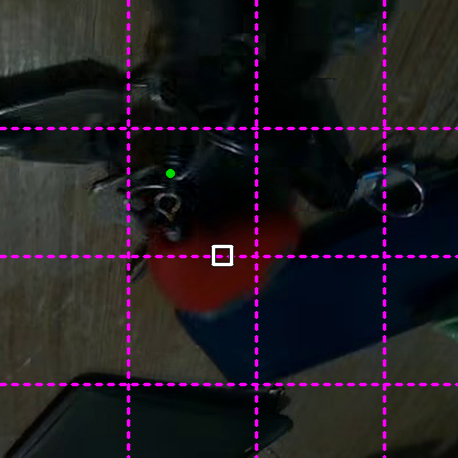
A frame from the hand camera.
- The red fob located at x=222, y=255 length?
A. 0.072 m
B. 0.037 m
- B
